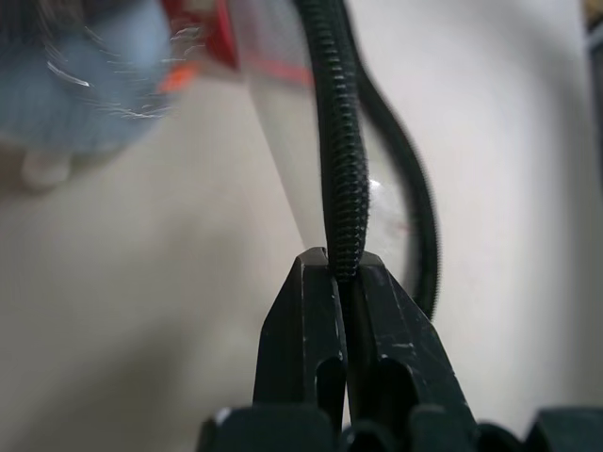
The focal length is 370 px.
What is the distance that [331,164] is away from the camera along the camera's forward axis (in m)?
0.068

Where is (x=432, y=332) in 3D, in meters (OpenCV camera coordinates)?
(0.024, 0.019, 0.066)

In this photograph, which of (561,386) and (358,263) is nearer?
(358,263)

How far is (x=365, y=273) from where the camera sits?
7.6cm

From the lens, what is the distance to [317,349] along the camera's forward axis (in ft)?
0.198

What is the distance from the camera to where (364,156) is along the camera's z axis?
0.225 feet

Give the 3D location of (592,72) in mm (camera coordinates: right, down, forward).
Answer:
(265, -143, 331)

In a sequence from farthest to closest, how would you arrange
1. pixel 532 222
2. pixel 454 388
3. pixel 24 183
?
1. pixel 532 222
2. pixel 24 183
3. pixel 454 388

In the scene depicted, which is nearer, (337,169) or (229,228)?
(337,169)

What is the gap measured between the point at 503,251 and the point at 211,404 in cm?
16.8

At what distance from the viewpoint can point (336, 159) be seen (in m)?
0.068

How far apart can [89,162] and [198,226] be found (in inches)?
2.00

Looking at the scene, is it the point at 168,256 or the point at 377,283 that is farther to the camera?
the point at 168,256

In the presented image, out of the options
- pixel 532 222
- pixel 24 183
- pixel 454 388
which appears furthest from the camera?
pixel 532 222

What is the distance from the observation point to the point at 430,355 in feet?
0.204

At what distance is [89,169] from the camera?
0.484 feet

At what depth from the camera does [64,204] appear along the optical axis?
0.141 metres

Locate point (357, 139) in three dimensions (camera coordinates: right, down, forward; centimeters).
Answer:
(1.0, -1.6, 6.8)

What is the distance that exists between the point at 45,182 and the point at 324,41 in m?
0.129

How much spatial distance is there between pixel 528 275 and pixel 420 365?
0.580 ft

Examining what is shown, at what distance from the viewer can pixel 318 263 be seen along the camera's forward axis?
3.18 inches

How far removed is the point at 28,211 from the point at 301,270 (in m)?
0.118
